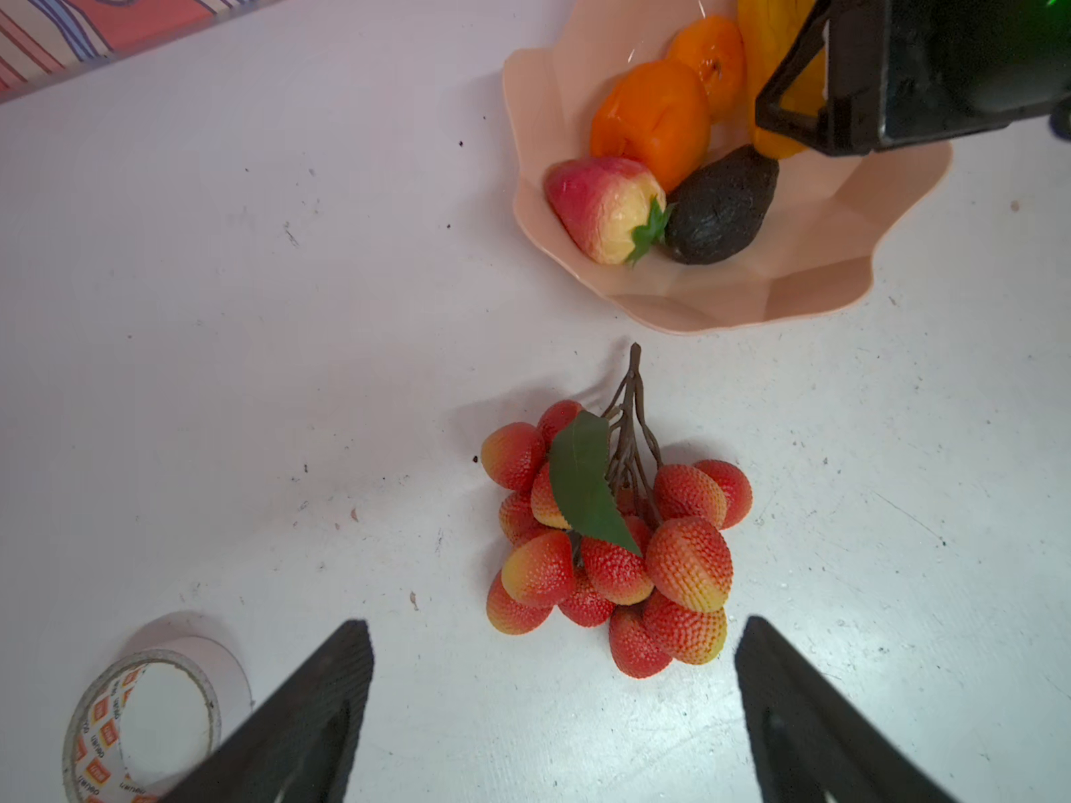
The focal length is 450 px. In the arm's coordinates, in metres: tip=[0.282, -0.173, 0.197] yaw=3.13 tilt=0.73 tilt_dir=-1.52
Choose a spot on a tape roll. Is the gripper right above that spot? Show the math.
Tape roll: at (142, 723)
Going straight down, the gripper lands at: (553, 580)
Gap right in the picture ≈ -0.252 m
Gap up in the picture ≈ -0.086 m
Picture right, in the arm's axes = (cos(yaw), sin(yaw)) = (cos(3.13), sin(3.13)) = (-1.000, 0.012)
Picture up, in the arm's axes = (-sin(yaw), cos(yaw)) = (-0.012, -1.000)
Move = gap right * picture right + gap up * picture up = -0.252 * (-1.000, 0.012) + (-0.086) * (-0.012, -1.000) = (0.253, 0.083) m
Goal = tip + move = (0.282, -0.173) + (0.253, 0.083) = (0.535, -0.090) m
Distance to move = sqrt(0.253^2 + 0.083^2) = 0.266 m
Lined up (within 0.02 m)? 0.266 >= 0.02, so no
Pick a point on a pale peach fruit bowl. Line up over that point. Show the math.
Pale peach fruit bowl: at (804, 278)
Going straight down, the gripper lands at: (553, 580)
Gap right in the picture ≈ 0.148 m
Gap up in the picture ≈ 0.154 m
Picture right, in the arm's axes = (cos(yaw), sin(yaw)) = (cos(3.13), sin(3.13)) = (-1.000, 0.012)
Picture up, in the arm's axes = (-sin(yaw), cos(yaw)) = (-0.012, -1.000)
Move = gap right * picture right + gap up * picture up = 0.148 * (-1.000, 0.012) + 0.154 * (-0.012, -1.000) = (-0.150, -0.152) m
Goal = tip + move = (0.282, -0.173) + (-0.150, -0.152) = (0.132, -0.325) m
Distance to move = sqrt((-0.150)^2 + (-0.152)^2) = 0.214 m
Lined up already (within 0.02 m)? 0.214 >= 0.02, so no
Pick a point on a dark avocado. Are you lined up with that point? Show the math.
Dark avocado: at (720, 205)
Going straight down, the gripper lands at: (553, 580)
Gap right in the picture ≈ 0.099 m
Gap up in the picture ≈ 0.191 m
Picture right, in the arm's axes = (cos(yaw), sin(yaw)) = (cos(3.13), sin(3.13)) = (-1.000, 0.012)
Picture up, in the arm's axes = (-sin(yaw), cos(yaw)) = (-0.012, -1.000)
Move = gap right * picture right + gap up * picture up = 0.099 * (-1.000, 0.012) + 0.191 * (-0.012, -1.000) = (-0.101, -0.190) m
Goal = tip + move = (0.282, -0.173) + (-0.101, -0.190) = (0.181, -0.363) m
Distance to move = sqrt((-0.101)^2 + (-0.190)^2) = 0.215 m
Lined up (within 0.02 m)? 0.215 >= 0.02, so no
